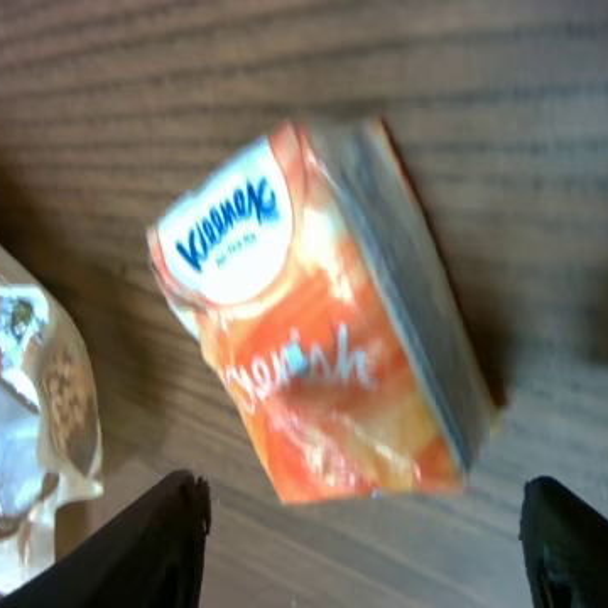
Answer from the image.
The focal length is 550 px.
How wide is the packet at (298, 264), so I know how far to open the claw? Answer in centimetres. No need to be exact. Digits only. 5
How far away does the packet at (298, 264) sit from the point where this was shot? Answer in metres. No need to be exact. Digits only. 0.10
